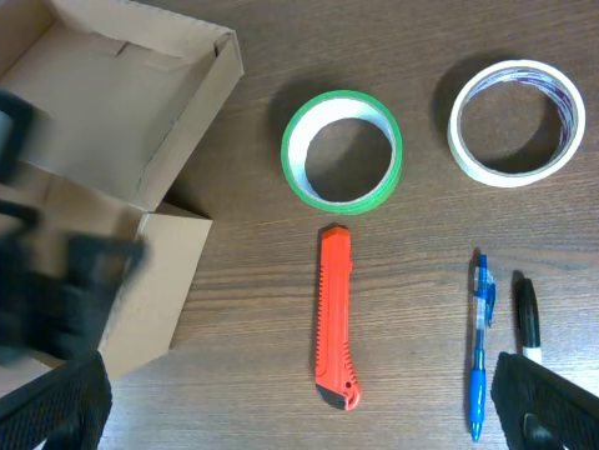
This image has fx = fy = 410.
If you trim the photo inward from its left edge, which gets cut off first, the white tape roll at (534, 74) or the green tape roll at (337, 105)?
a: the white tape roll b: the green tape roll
b
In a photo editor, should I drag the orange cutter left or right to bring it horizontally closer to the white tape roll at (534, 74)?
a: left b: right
b
